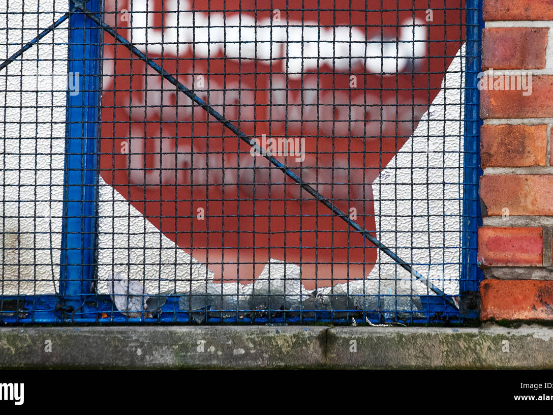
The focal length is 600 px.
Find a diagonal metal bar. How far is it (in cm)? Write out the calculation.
Location: (268, 157)
Endpoints: (85, 9), (458, 307)
Size in the image = sqrt((458 - 85)^2 + (307 - 9)^2) = 477 px
Actual size ≈ 83.8 cm
Depth = focal length * actual size / size in the image = 600 * 83.8 / 477 = 105.4 cm
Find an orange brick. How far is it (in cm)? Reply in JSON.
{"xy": [526, 195], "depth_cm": 96.5}
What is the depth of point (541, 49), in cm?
95.8
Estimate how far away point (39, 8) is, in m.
1.097
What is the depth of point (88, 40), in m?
1.115
